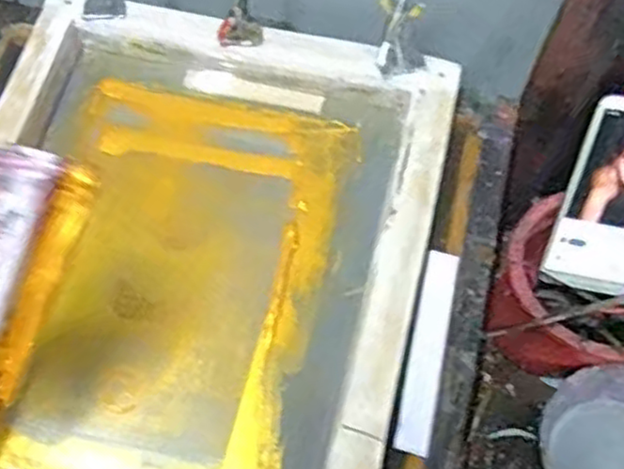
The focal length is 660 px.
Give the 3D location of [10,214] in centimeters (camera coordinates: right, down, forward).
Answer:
(-14.0, -1.0, 29.2)

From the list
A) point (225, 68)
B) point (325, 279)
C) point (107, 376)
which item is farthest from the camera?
point (225, 68)

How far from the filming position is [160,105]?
601mm

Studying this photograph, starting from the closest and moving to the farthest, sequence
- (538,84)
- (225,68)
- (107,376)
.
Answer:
(107,376)
(225,68)
(538,84)

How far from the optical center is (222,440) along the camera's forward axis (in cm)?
47.0

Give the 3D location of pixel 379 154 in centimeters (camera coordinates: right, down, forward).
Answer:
(5.1, -6.5, 59.7)

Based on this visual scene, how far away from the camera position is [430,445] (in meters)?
0.49

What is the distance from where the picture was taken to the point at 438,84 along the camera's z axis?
596 mm

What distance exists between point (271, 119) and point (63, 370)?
0.944 feet

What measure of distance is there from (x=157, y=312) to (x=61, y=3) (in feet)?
0.98

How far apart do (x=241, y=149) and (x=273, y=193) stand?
0.05 m

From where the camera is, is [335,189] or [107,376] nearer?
[107,376]

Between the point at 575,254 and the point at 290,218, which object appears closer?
the point at 290,218

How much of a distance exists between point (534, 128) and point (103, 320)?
0.44m

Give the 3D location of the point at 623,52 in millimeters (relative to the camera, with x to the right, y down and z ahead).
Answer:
(256, -151, 669)

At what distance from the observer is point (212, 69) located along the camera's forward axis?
0.61 m

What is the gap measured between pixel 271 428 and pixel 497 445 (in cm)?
26.7

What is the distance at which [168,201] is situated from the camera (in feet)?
1.83

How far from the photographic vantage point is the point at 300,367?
504 mm

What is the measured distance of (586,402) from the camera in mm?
648

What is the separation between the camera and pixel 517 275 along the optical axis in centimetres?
61.4

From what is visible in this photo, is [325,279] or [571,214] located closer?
[325,279]

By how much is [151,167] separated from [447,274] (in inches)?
10.15
